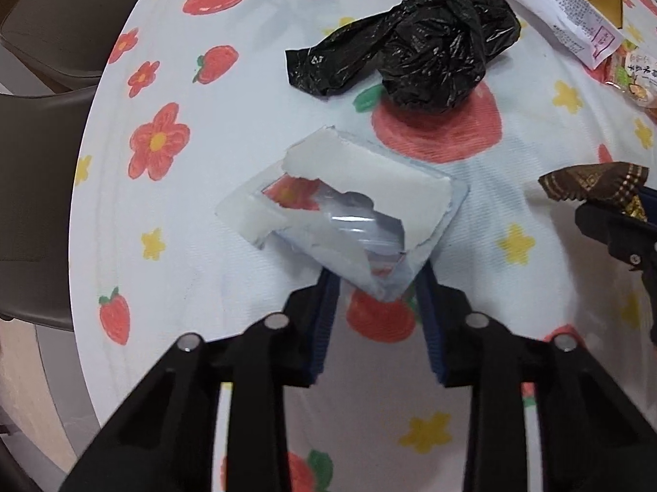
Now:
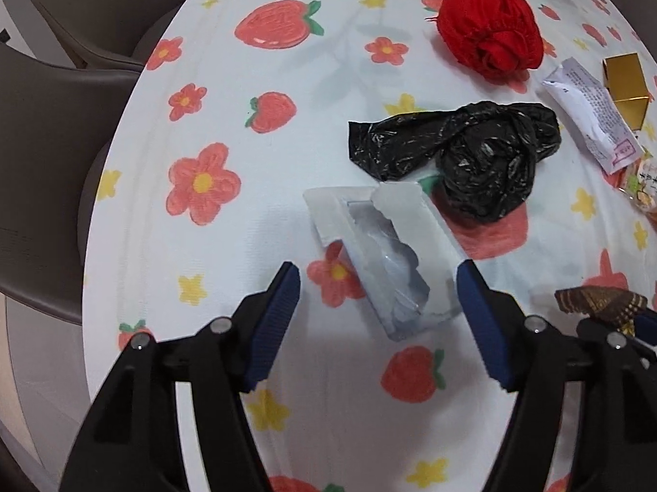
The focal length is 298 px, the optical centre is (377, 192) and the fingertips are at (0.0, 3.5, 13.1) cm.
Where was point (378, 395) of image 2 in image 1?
[346, 335]
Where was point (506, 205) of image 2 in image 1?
[453, 86]
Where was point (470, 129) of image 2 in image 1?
[402, 21]
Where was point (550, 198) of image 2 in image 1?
[524, 92]
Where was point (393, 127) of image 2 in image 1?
[330, 45]
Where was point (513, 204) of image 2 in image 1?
[462, 86]
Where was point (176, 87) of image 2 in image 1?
[134, 69]
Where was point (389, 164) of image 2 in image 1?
[329, 79]
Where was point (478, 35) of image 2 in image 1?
out of view
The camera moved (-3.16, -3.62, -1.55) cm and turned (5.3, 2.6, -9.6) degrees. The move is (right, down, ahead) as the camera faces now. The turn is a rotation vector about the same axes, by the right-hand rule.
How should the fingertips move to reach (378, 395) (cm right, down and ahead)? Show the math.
Same point in image 1: (346, 335)
Lens distortion: noticeable, but triangulation still works here
With the camera's turn undone = (346, 335) rotated by (-5.3, -2.6, 9.6) degrees = (303, 363)
Parallax in x = 303 - 378 = -75 px
Pixels from centre = 303 - 377 = -74 px
Depth = (focal length × move right - pixels from centre × move ahead) / parallax = (298 × (-3.16) - (-74) × (-1.55)) / (-75) = (-941.68 - 114.7) / (-75) = -1056.38 / (-75) = 14.1 cm
Right of the camera ≈ 0.0 cm
Down from the camera ≈ 11.6 cm
Offset = (right, down, depth) - fingertips = (0.0, 11.6, 14.1) - (0.0, 3.5, 13.1) = (0.0, 8.1, 1.0) cm
Is that point where the fingertips would close? no
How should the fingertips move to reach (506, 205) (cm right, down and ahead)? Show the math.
Same point in image 1: (453, 86)
Lens distortion: too large to triangulate
Depth ≈ 14.5 cm
Right of the camera ≈ 6.7 cm
Down from the camera ≈ 0.7 cm
Offset = (right, down, depth) - fingertips = (6.7, 0.7, 14.5) - (0.0, 3.5, 13.1) = (6.7, -2.8, 1.4) cm
Is that point where the fingertips would close? no
